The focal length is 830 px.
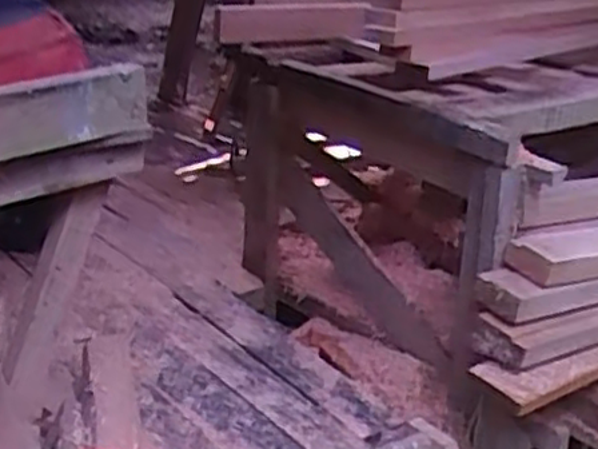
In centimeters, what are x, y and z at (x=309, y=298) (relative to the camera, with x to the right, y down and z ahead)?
(2.6, 19.1, 215.2)

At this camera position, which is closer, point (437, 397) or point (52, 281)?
point (52, 281)

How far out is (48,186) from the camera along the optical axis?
1.051 metres

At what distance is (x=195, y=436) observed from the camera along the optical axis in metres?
1.656

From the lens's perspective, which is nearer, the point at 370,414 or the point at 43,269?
the point at 43,269

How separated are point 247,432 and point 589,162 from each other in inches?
43.23

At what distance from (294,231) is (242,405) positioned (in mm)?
639

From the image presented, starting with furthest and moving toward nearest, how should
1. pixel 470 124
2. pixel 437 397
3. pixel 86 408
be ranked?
1. pixel 437 397
2. pixel 470 124
3. pixel 86 408

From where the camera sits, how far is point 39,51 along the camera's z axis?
1110 millimetres

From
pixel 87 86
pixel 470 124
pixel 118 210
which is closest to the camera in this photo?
pixel 87 86

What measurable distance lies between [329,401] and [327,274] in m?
0.475

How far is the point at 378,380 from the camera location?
1896mm

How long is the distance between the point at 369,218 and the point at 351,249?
0.407m

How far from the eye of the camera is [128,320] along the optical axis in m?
2.041

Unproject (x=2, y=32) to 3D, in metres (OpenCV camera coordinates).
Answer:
(-0.409, -0.264, 1.129)

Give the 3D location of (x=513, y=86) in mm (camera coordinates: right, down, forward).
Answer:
(492, -318, 1940)

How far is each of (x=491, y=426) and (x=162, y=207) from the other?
1.347 m

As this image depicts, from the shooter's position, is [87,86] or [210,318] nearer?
[87,86]

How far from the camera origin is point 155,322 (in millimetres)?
2030

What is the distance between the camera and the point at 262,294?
2203 millimetres

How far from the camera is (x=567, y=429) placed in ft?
5.775

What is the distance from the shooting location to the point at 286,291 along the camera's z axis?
2.175m

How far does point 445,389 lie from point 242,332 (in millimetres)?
512
